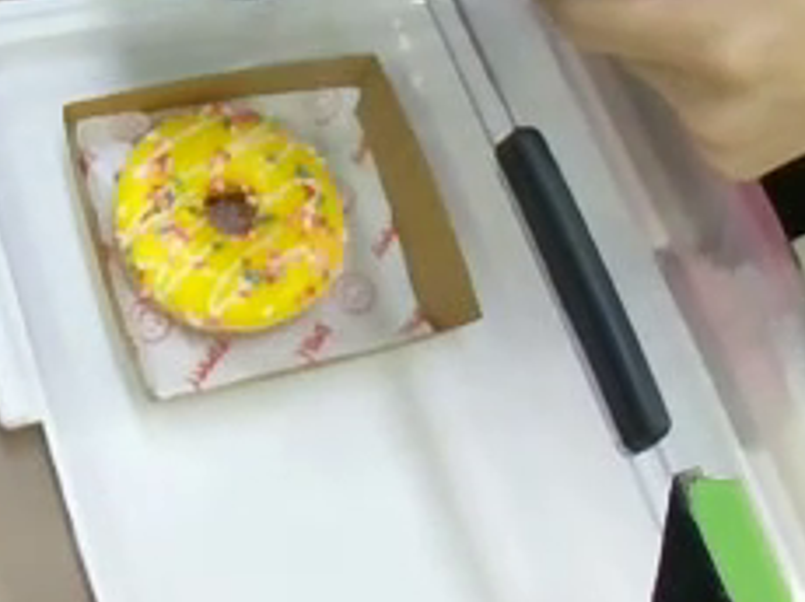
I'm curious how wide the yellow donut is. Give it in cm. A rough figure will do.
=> 9
